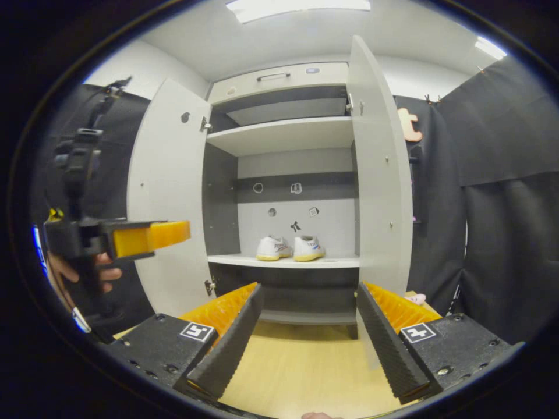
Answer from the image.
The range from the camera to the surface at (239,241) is 80.5 cm.
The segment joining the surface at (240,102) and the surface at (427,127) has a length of 113.3 cm.
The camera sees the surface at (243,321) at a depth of 9.8 cm.
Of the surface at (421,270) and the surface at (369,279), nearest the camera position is the surface at (369,279).
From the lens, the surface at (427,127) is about 80.8 cm away.
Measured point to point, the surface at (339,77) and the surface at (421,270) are 117.8 cm apart.
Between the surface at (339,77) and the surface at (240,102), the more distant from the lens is the surface at (240,102).
